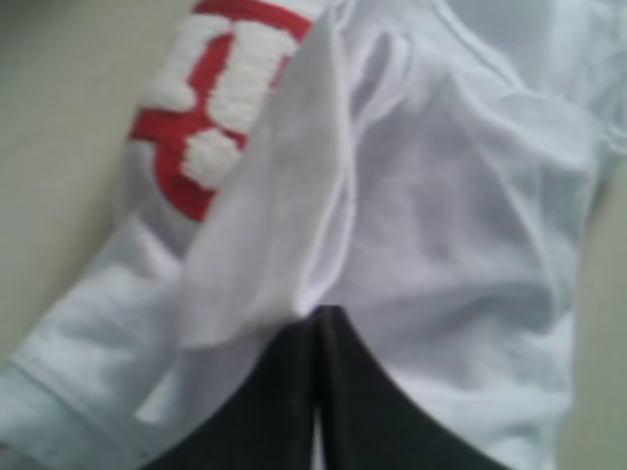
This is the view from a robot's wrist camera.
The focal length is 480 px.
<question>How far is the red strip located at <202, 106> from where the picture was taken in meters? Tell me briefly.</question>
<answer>It's 0.158 m away.</answer>
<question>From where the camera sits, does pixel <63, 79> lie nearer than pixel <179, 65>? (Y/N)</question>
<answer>N</answer>
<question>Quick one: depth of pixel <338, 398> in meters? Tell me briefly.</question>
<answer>I'd estimate 0.077 m.</answer>
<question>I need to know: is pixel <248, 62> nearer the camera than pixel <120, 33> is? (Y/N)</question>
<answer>Y</answer>
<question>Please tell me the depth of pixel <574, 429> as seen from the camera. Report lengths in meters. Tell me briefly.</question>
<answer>About 0.173 m.</answer>
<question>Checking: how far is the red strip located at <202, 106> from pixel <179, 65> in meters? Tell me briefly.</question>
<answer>approx 0.020 m</answer>
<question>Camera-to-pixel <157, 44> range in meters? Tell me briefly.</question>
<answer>0.233 m, roughly.</answer>
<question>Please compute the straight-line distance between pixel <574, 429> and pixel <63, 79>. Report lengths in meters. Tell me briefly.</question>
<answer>My estimate is 0.256 m.</answer>
